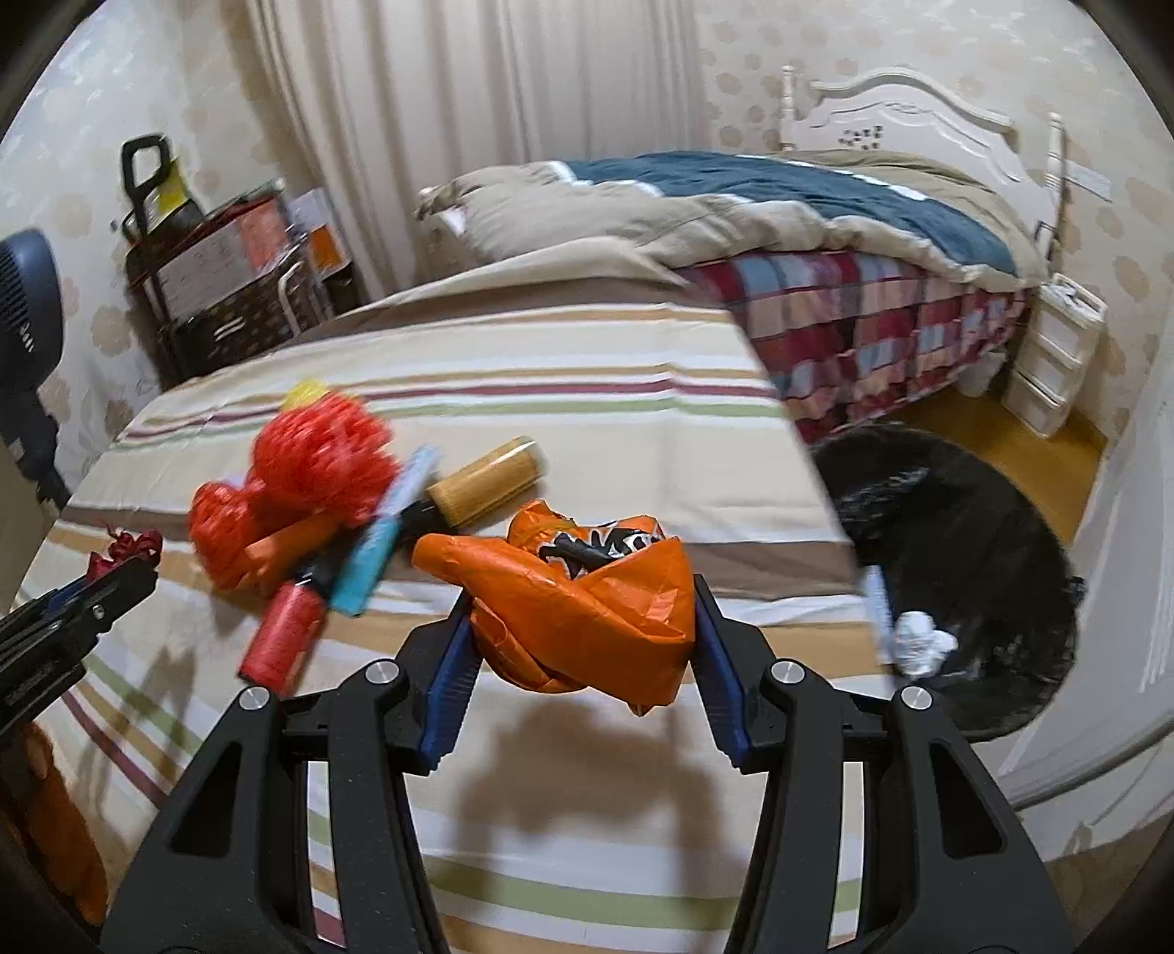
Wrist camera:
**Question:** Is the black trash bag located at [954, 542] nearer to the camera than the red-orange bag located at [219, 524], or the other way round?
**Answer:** red-orange bag

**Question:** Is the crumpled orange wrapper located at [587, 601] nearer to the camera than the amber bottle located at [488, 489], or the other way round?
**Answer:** crumpled orange wrapper

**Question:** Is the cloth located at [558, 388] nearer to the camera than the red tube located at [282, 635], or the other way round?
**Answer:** red tube

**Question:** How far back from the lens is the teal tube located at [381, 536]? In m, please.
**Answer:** 0.193

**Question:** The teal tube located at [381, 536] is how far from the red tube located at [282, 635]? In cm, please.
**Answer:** 6.7

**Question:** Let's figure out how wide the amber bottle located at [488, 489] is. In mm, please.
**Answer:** 23

